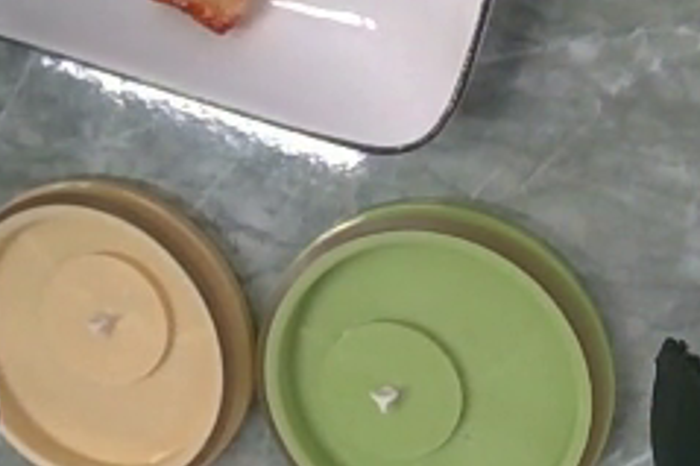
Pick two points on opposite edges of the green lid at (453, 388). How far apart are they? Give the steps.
Physical span ≈ 10.4 cm
Opposite edges: (267, 388), (590, 388)
Apparent span = 590 − 267 = 323 px
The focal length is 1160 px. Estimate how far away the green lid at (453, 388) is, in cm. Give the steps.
Distance = focal length × physical span ÷ apparent span = 1160 × 10.4 ÷ 323 = 37.3 cm
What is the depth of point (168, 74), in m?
0.345
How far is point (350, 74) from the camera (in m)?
0.333
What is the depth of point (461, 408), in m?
0.363
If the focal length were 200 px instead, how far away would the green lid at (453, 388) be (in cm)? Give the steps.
Distance = focal length × physical span ÷ apparent span = 200 × 10.4 ÷ 323 = 6.4 cm
